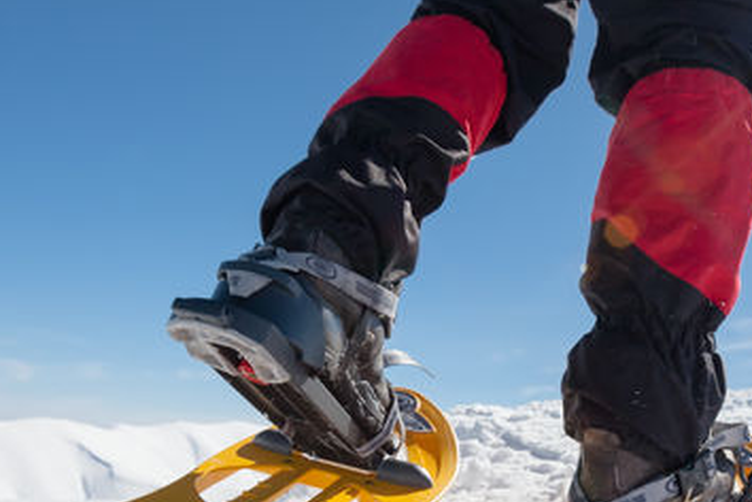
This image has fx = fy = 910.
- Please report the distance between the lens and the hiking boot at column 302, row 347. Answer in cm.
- Its depth is about 76.4 cm.
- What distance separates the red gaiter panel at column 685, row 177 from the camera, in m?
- Close to 0.775 m.
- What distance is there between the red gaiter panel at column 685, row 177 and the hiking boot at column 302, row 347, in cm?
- Roughly 35.6 cm.
